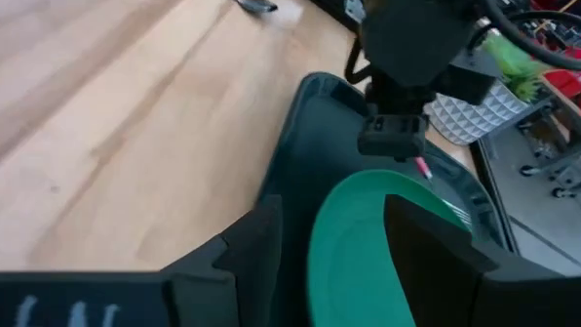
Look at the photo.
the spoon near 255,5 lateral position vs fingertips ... Left 7 cm.
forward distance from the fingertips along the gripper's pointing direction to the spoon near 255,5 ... 38 cm.
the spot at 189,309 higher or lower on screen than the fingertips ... Lower.
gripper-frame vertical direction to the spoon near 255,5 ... Up.
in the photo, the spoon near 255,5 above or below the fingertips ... Above.
